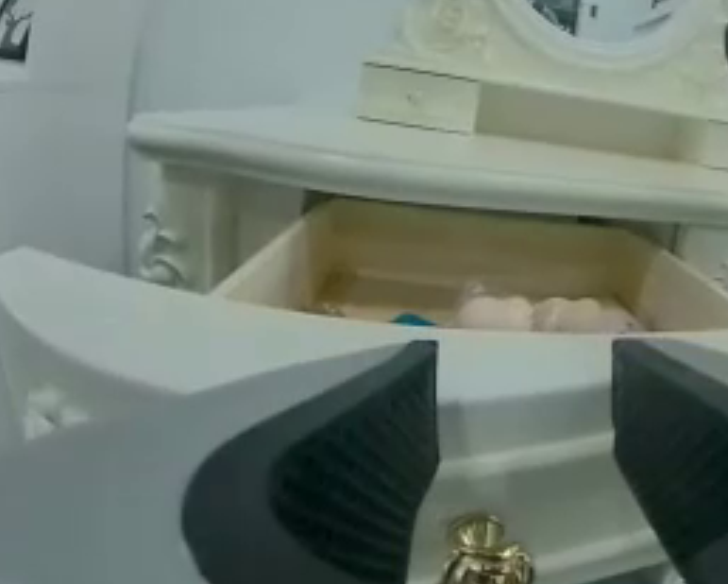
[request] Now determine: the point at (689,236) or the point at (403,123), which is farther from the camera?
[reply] The point at (403,123).
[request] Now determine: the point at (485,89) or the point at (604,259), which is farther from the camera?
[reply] The point at (485,89).
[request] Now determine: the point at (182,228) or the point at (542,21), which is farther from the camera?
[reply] The point at (542,21).
